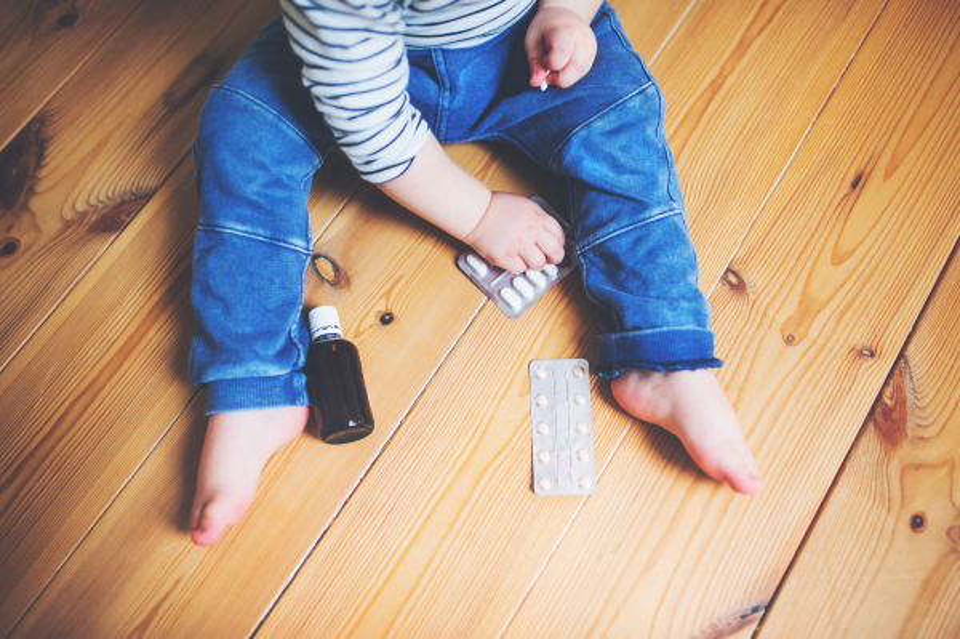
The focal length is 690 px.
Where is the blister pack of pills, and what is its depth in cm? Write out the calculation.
Location: (562, 426)
Edges: (557, 359), (565, 494)
Size in pixels = √((565 − 557)² + (494 − 359)²) = 135 px
Real size ≈ 9.0 cm
Depth = focal length × real size / size in pixels = 690 × 9.0 / 135 = 46.0 cm
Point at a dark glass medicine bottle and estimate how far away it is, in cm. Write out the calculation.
Location: (336, 381)
Edges: (320, 306), (349, 441)
Size in pixels = √((349 − 320)² + (441 − 306)²) = 138 px
Real size ≈ 8.8 cm
Depth = focal length × real size / size in pixels = 690 × 8.8 / 138 = 44.0 cm
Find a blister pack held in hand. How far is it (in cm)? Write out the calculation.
Location: (524, 282)
Edges: (480, 289), (575, 253)
Size in pixels = √((575 − 480)² + (289 − 253)²) = 102 px
Real size ≈ 7.0 cm
Depth = focal length × real size / size in pixels = 690 × 7.0 / 102 = 47.4 cm
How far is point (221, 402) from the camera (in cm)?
42.1
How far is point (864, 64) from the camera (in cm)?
53.4
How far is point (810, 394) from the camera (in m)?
0.47
